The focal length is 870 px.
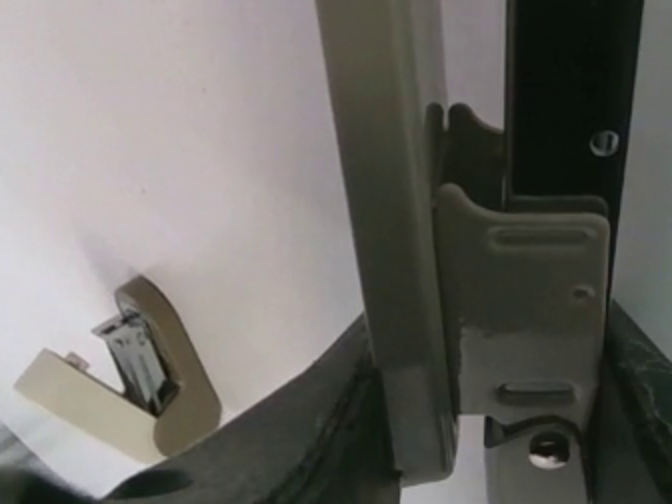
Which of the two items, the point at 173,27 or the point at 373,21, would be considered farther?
the point at 173,27

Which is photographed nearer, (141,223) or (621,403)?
(621,403)

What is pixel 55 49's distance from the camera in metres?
0.26

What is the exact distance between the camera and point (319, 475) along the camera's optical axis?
0.257 ft

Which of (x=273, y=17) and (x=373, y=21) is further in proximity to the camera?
(x=273, y=17)

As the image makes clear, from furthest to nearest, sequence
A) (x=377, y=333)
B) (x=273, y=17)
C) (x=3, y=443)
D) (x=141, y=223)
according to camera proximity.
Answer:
(x=3, y=443) → (x=141, y=223) → (x=273, y=17) → (x=377, y=333)

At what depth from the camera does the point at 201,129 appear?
0.22m

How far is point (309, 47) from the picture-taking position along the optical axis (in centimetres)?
16.7

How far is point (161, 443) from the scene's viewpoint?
322 mm

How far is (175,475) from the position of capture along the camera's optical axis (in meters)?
0.08

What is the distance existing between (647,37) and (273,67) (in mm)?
89

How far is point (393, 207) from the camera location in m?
0.10

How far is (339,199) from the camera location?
7.50 inches

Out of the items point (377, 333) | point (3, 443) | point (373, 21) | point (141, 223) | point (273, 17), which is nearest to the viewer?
point (373, 21)

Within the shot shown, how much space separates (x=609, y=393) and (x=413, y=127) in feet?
0.14

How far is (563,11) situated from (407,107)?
1.9 centimetres

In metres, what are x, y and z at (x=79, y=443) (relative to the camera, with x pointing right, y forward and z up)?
(-0.163, 0.614, -0.124)

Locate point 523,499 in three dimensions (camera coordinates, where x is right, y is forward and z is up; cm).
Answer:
(2.8, 12.6, -3.6)

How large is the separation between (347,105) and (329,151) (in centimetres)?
9.5

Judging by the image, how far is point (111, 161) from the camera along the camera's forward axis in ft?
0.90

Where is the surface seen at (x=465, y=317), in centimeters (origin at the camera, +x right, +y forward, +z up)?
(1.7, 11.0, -0.8)

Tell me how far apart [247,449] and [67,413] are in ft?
0.76

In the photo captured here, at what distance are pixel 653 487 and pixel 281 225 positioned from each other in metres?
0.15
